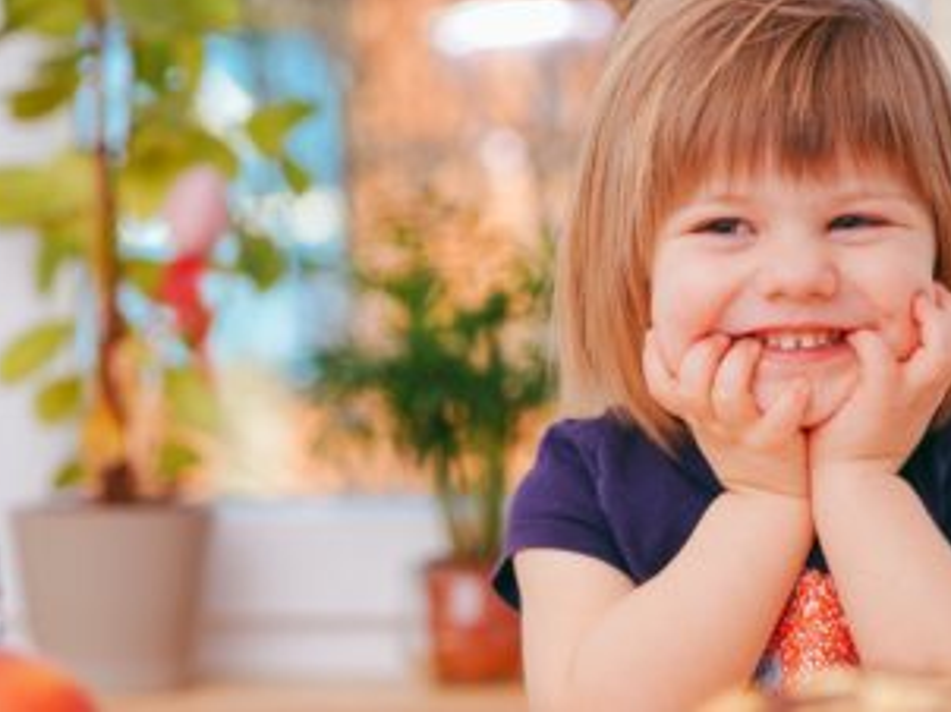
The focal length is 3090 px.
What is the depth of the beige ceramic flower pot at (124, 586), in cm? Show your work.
Edge pixels: (13, 525), (210, 525)
Actual size ≈ 11.3 cm
Apparent size = 210 - 13 = 197 px
Distance = focal length × actual size / apparent size = 3090 × 11.3 / 197 = 177.2 cm
